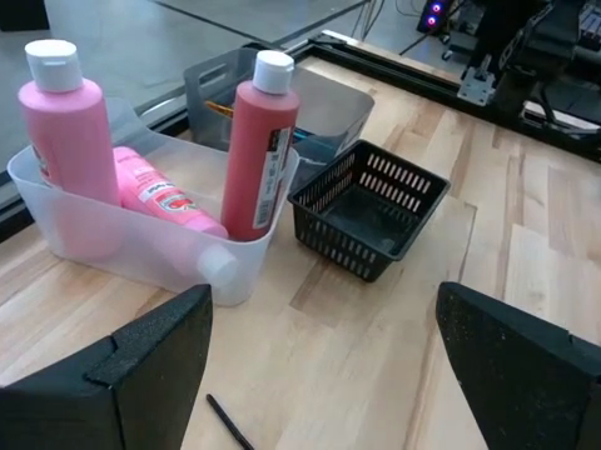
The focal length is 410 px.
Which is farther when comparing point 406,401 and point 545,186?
point 545,186

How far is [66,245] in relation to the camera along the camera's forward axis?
30.5cm

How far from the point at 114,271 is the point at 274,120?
17.3 cm

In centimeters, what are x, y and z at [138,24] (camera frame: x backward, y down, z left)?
(-286.5, -144.1, 116.3)

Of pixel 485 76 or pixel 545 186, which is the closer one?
pixel 545 186

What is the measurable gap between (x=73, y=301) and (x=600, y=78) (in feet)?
3.846

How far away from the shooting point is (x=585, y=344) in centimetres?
7.2

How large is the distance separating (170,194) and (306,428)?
200mm

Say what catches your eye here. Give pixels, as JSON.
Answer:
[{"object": "clear tub", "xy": [135, 238]}]

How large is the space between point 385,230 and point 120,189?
25.6cm

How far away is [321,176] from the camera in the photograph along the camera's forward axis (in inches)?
15.50

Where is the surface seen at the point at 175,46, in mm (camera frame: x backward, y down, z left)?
(-2718, -1208, 845)

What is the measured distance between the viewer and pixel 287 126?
0.301 metres

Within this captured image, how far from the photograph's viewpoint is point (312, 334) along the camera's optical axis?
0.315 metres

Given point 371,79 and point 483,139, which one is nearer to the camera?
point 483,139

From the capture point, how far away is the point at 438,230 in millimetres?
446

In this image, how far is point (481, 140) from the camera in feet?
2.090

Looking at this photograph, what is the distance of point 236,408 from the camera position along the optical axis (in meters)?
0.261
